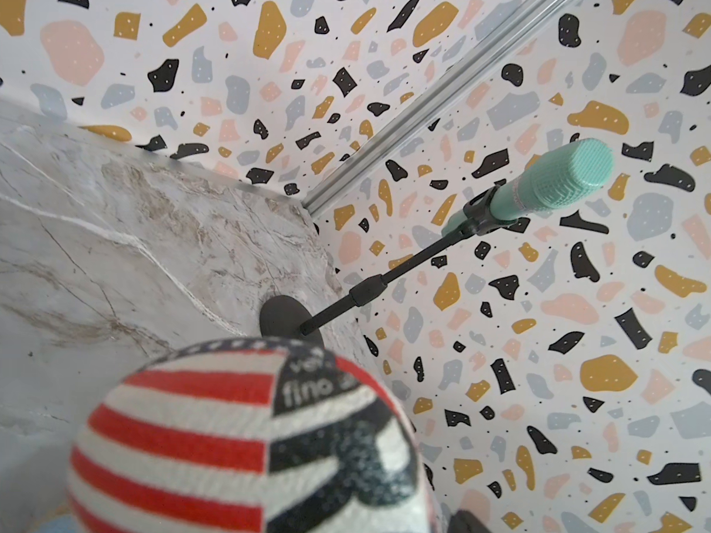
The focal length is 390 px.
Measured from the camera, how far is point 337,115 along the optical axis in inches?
25.59

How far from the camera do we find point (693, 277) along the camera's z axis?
0.59 metres

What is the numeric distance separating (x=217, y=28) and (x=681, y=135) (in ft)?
1.96

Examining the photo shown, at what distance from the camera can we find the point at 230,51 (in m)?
0.45

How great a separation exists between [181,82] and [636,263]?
0.64 metres

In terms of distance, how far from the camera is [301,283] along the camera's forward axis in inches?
24.15

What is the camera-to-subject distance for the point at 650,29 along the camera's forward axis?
62.8cm

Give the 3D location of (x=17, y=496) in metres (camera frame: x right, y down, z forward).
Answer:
(-0.207, 0.132, 0.200)

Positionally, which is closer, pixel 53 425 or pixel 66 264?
pixel 53 425

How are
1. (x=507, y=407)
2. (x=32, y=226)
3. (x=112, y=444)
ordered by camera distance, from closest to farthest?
(x=112, y=444) → (x=32, y=226) → (x=507, y=407)

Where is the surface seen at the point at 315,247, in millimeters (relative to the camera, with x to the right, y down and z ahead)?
(-77, -28, 715)

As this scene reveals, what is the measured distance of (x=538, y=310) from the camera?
2.159 ft

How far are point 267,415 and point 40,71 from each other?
0.46 m

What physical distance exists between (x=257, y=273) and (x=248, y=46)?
0.825 ft

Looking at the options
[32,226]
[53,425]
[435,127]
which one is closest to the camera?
[53,425]

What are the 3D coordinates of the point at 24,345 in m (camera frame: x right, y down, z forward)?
(-0.238, 0.052, 0.246)

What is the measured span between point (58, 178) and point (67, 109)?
10.1 cm

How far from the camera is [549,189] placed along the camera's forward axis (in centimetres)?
34.8

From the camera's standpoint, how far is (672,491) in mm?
577

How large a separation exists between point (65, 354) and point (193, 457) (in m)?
0.29

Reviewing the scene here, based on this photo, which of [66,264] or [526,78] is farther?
[526,78]

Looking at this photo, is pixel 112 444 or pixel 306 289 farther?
pixel 306 289

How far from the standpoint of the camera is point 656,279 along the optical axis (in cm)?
60.5
